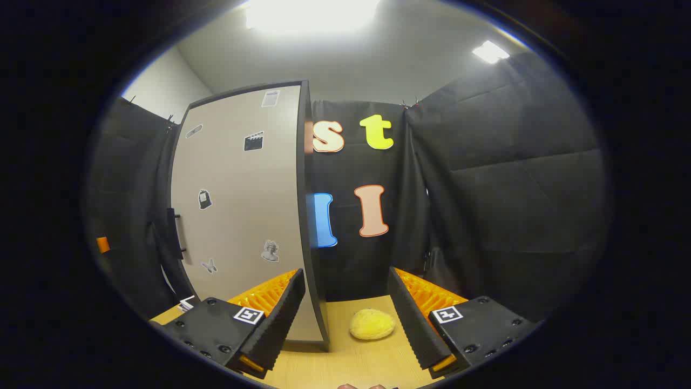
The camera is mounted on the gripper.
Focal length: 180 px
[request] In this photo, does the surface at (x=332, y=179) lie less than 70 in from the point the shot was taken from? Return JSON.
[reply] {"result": true}
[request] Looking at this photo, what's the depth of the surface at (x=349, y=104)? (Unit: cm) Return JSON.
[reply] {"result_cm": 92.3}
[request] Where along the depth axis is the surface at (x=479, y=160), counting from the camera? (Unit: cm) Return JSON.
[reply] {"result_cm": 47.2}
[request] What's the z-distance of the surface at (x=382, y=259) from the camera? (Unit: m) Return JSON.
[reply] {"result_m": 0.900}
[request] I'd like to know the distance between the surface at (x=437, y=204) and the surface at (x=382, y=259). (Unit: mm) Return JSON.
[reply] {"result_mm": 460}
